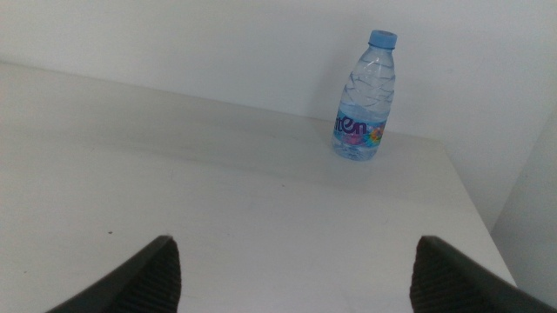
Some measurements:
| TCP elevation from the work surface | 167 mm |
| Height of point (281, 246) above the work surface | 0 mm |
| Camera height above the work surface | 251 mm |
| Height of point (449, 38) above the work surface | 160 mm |
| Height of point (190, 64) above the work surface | 53 mm |
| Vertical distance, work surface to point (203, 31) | 108 mm |
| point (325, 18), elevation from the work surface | 158 mm |
